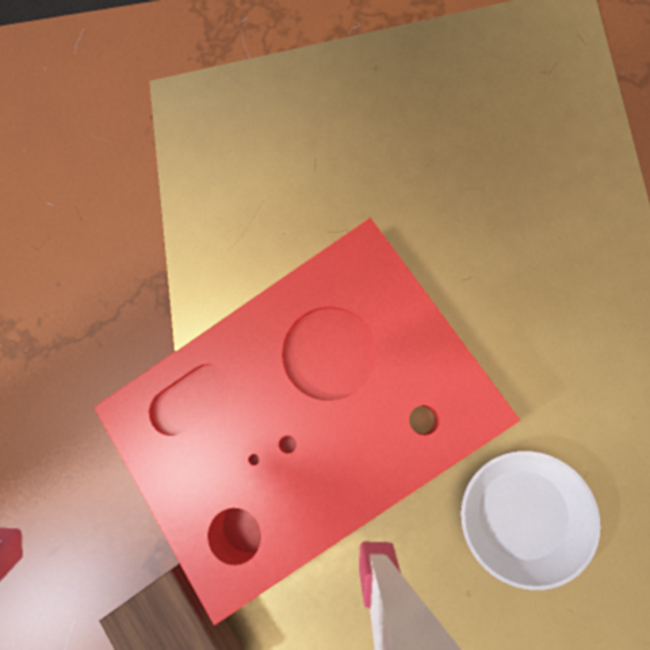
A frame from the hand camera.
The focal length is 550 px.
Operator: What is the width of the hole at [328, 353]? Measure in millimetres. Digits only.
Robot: 49
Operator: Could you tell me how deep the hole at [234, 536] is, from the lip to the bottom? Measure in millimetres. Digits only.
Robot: 27
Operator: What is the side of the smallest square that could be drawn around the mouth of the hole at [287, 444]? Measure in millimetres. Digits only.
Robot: 10
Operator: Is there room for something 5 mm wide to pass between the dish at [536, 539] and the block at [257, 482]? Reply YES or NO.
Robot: YES.
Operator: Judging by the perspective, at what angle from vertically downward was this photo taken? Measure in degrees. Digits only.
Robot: 11
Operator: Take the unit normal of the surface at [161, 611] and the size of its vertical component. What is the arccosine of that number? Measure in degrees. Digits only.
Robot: 0
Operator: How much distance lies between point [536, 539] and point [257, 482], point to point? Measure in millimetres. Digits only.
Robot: 147
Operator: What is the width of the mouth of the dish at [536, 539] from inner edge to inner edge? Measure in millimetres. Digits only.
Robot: 63
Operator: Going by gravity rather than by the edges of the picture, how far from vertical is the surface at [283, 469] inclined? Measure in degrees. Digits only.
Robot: 90
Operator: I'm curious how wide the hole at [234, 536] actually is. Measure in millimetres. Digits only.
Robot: 28
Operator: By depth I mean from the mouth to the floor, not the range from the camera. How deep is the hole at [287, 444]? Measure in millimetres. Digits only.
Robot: 10
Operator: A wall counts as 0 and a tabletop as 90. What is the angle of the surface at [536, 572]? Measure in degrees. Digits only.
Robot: 39
